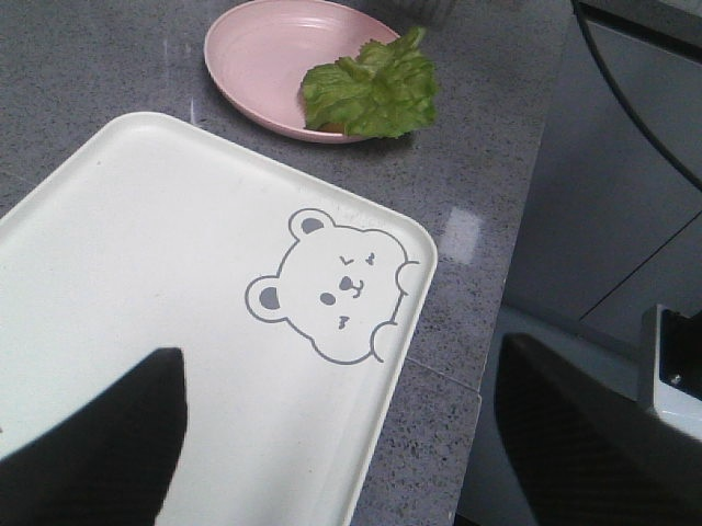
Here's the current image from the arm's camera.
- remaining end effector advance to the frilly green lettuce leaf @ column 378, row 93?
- 385 millimeters from the fingertips.
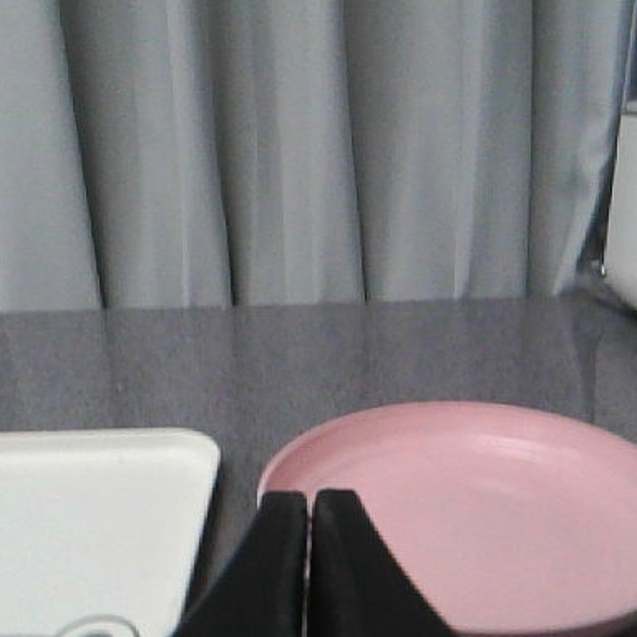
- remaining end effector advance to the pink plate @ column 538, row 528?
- 234 millimeters from the fingertips.
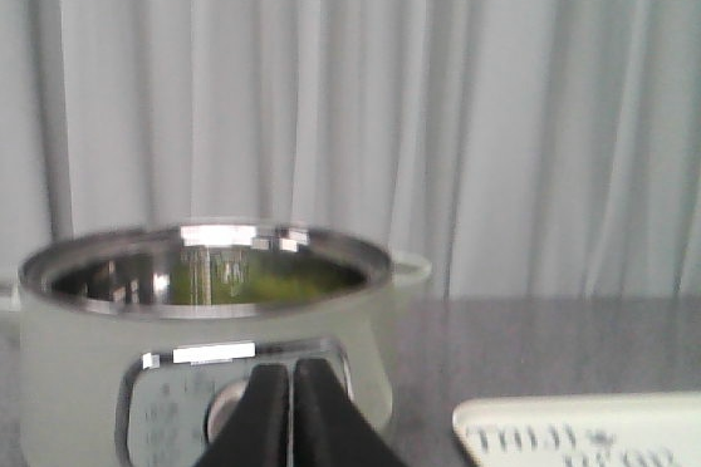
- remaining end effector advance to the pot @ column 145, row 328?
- 162 millimeters from the fingertips.
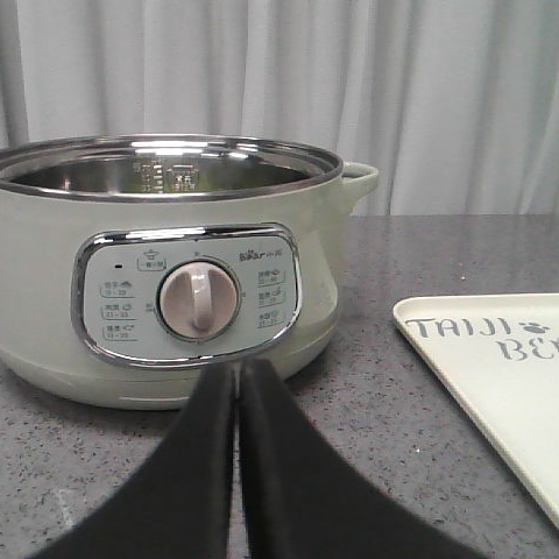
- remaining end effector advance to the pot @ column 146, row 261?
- 160 millimeters from the fingertips.
